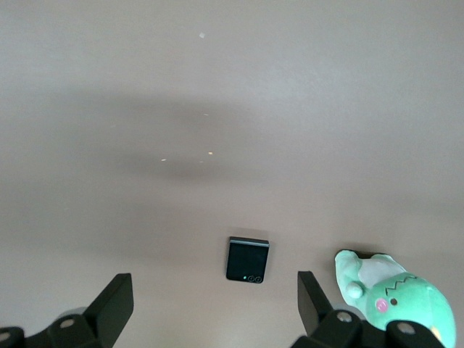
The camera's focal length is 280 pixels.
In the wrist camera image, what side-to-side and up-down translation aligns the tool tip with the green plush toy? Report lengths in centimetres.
21.5 right, 12.4 down
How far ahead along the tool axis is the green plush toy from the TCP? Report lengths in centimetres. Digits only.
22.2
